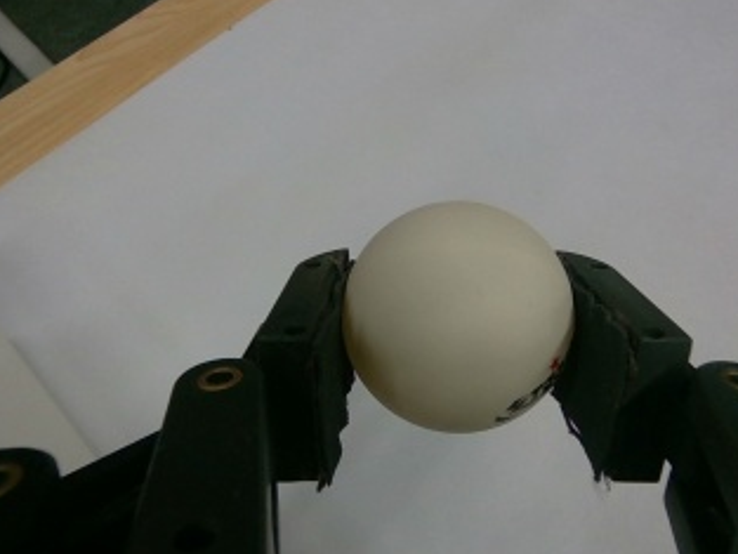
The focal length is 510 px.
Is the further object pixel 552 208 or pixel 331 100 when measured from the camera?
pixel 331 100

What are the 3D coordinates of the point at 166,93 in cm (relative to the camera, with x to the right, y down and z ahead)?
(-12.9, -11.8, 33.7)

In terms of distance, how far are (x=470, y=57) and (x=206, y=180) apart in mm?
183

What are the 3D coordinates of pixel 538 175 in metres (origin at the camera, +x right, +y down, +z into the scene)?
(0.096, -0.057, 0.281)

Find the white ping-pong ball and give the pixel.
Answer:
(458,314)

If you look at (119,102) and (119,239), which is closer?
(119,239)

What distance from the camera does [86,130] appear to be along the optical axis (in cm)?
32.9

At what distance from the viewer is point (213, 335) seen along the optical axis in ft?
0.847

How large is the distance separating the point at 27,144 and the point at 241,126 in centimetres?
15.7

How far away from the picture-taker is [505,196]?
277mm

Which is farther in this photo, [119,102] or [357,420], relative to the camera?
[119,102]

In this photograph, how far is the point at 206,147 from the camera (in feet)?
1.029

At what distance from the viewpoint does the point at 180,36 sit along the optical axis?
1.274ft

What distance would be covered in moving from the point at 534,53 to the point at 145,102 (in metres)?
0.252

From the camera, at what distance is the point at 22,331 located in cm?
27.0

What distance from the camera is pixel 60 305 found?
0.901 ft

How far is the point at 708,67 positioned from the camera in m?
0.304

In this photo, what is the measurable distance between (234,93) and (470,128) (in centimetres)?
15.1
